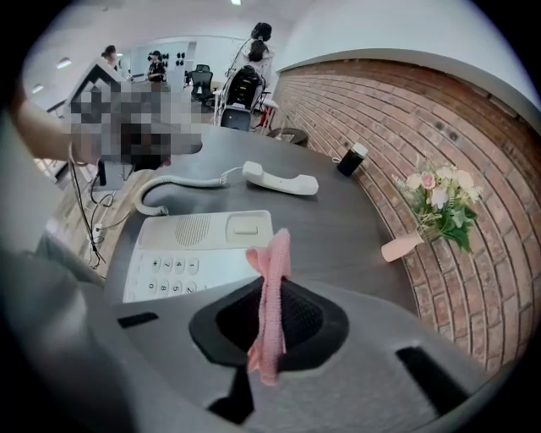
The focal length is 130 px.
less depth (the spot at pixel (179, 276) vs the spot at pixel (357, 245)) = the spot at pixel (179, 276)
the spot at pixel (253, 167) depth value = 29 centimeters
camera-to-spot at pixel (317, 194) distance = 38 centimeters
the spot at pixel (193, 255) camera range = 14 centimeters
